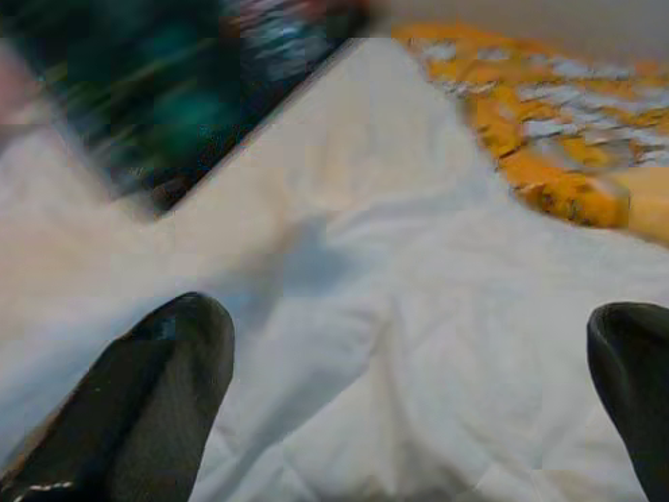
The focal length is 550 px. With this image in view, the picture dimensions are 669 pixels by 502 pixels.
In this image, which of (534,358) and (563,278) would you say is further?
(563,278)

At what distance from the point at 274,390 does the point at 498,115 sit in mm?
661

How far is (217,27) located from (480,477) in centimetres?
30.8

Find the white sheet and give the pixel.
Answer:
[398,329]

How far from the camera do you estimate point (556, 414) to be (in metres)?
0.37

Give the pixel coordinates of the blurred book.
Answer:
(167,72)

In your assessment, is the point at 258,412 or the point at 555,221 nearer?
the point at 258,412

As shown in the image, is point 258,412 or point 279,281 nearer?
point 258,412

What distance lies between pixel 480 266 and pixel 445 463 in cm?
20.4

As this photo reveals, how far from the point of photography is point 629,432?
0.286 ft

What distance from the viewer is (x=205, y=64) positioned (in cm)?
27.4

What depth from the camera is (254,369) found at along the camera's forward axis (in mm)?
366

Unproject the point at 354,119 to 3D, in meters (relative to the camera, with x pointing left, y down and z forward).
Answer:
(-0.029, -0.189, 0.792)

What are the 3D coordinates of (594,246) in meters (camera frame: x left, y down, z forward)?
(-0.270, -0.005, 0.549)

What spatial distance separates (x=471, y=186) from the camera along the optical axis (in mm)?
643

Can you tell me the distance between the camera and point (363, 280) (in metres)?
0.45

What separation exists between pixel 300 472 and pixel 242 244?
0.20m

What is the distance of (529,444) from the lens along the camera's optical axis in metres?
0.36

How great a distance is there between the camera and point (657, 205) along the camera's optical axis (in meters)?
0.57
